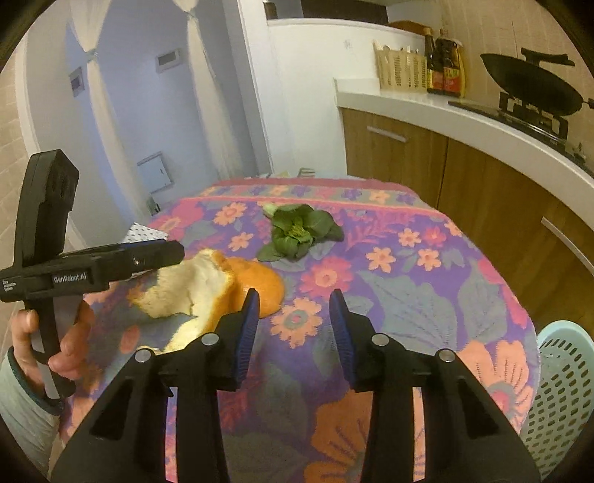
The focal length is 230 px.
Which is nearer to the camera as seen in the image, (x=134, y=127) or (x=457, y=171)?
(x=457, y=171)

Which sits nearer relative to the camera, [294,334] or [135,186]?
[294,334]

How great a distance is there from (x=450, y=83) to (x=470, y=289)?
844 mm

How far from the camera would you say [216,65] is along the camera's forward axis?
2.192 ft

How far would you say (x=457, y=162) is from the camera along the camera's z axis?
32.9 cm

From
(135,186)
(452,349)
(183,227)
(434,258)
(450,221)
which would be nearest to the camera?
(452,349)

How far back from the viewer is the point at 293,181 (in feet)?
1.197

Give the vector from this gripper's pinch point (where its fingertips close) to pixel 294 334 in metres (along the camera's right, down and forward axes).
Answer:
(-0.002, 0.036, 0.039)

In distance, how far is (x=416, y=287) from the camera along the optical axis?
176mm

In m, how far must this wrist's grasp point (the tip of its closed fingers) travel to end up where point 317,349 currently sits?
0.052

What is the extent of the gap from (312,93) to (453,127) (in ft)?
1.410

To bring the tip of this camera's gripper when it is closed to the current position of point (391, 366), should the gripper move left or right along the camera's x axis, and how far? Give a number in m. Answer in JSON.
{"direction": "right", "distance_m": 0.030}

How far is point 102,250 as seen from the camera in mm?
109

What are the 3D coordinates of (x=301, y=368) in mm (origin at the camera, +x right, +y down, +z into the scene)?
(4, 91, 146)

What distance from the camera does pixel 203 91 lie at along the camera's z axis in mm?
708

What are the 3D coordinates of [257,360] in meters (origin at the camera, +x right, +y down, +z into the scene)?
(-0.029, 0.090, 0.156)

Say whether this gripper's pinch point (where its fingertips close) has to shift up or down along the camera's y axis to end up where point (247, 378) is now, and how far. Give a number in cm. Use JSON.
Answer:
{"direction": "down", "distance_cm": 6.5}

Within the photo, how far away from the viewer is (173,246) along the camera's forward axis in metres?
0.151

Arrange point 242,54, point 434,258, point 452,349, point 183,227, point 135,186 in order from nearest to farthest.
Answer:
point 452,349
point 434,258
point 183,227
point 242,54
point 135,186

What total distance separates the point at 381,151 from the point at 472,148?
284 mm

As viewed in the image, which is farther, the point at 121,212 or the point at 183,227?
the point at 121,212

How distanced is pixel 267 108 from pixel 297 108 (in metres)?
0.089

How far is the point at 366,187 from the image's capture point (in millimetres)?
312

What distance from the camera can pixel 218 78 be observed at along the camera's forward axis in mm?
706

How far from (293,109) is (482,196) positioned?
0.533 m

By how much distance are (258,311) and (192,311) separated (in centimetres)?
11.4

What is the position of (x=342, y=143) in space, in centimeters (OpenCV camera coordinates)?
(15.3, -32.5, 70.1)
